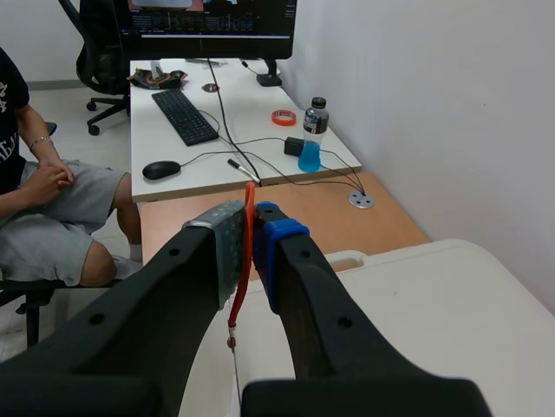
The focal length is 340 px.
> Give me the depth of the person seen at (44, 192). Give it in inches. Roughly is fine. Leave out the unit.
39
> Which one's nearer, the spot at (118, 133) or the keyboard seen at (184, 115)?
keyboard seen at (184, 115)
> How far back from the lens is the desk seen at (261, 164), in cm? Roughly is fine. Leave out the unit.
104
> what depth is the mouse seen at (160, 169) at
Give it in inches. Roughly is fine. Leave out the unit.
37
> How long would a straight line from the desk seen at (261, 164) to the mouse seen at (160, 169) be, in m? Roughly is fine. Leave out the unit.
0.29
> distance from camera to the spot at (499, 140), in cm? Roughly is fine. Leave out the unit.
64
